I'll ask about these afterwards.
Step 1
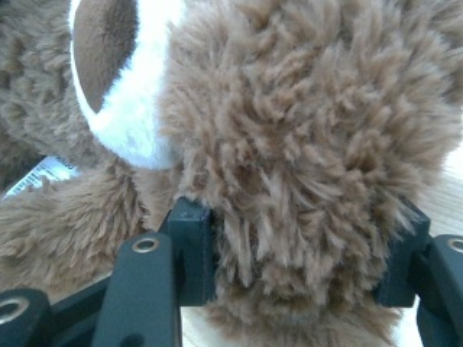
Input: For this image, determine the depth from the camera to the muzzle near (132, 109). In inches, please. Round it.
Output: About 3 inches.
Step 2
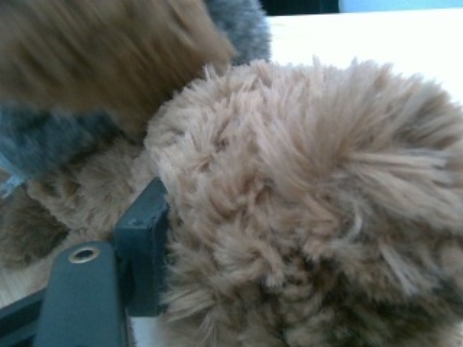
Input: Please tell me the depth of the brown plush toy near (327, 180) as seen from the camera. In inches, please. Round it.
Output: About 3 inches.
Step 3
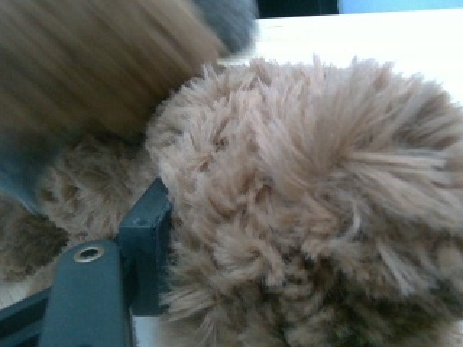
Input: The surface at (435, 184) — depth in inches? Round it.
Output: About 2 inches.
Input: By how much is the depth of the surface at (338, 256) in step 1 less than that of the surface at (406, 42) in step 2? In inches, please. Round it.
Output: 10 inches.
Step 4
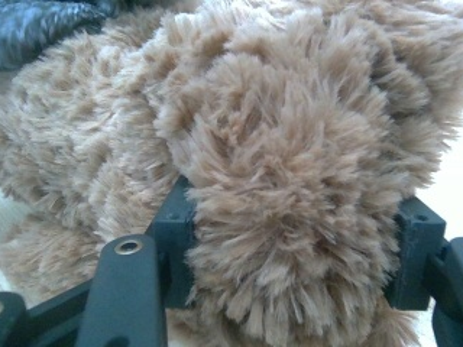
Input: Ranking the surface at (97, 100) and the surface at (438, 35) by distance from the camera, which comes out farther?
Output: The surface at (97, 100).
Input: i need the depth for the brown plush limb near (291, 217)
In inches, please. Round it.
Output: About 3 inches.
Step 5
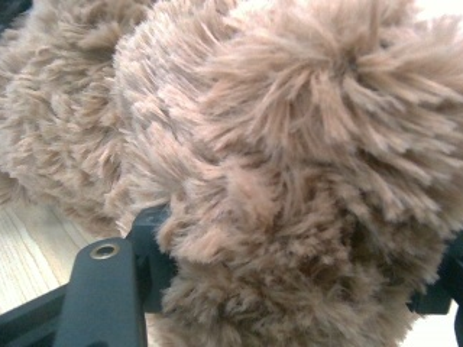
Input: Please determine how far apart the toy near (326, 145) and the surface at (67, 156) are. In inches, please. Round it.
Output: About 5 inches.
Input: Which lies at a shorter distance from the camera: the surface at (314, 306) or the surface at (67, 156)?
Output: The surface at (314, 306).
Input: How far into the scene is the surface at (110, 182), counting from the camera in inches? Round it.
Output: About 5 inches.
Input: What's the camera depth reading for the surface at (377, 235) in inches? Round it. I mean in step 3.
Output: About 2 inches.
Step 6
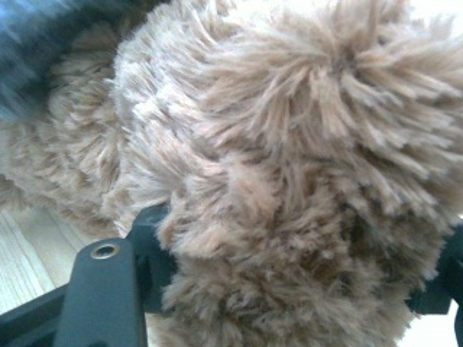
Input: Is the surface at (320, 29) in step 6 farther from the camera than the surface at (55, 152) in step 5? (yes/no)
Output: No.
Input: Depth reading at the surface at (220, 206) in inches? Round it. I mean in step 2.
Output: About 3 inches.
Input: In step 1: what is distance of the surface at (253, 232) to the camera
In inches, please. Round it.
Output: About 3 inches.
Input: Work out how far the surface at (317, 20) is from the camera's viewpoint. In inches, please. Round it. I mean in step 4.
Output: About 3 inches.
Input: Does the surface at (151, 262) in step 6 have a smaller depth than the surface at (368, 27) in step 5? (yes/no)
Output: No.
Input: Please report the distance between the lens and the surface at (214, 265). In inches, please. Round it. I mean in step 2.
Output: About 3 inches.
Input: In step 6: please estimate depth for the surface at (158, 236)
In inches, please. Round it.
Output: About 3 inches.
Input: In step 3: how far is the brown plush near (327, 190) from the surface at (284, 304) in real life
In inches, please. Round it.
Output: About 1 inch.
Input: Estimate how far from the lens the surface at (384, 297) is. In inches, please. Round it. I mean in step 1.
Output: About 3 inches.
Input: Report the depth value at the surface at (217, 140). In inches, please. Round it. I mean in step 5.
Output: About 3 inches.
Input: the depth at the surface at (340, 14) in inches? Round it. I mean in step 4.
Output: About 3 inches.
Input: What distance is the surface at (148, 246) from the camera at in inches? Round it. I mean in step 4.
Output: About 3 inches.
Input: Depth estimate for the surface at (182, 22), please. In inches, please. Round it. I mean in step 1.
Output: About 3 inches.
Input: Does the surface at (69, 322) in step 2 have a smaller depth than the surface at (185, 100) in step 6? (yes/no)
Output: Yes.
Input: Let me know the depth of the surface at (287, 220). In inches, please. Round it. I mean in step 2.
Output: About 3 inches.
